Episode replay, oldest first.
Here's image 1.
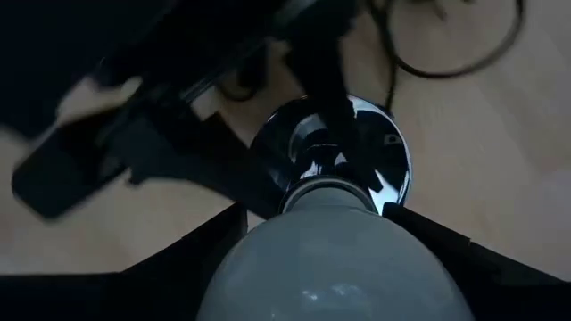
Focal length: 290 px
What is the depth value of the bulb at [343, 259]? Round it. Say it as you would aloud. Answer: Two inches
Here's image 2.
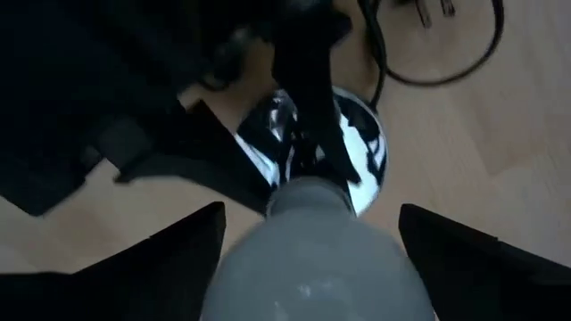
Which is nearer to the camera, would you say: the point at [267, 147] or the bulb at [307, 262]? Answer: The bulb at [307, 262]
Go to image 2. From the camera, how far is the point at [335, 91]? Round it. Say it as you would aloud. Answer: Seven inches
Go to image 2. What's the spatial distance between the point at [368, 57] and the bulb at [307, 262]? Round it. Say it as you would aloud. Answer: Six inches
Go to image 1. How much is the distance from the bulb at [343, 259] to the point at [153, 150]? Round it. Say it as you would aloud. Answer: Three inches
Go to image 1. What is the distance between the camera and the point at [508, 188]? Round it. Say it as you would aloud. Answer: Eight inches
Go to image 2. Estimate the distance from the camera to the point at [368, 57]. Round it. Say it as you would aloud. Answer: Seven inches
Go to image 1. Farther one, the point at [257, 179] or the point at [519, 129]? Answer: The point at [519, 129]
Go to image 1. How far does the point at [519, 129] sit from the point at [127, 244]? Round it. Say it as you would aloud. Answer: Eleven inches
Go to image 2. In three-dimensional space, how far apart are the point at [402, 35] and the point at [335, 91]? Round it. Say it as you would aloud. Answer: Two inches
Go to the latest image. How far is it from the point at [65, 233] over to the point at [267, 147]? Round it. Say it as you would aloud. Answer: Eight inches
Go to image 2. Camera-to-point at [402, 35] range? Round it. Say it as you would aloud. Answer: Seven inches
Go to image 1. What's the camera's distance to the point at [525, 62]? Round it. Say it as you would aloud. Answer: Seven inches
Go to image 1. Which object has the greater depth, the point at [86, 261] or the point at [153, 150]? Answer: The point at [86, 261]
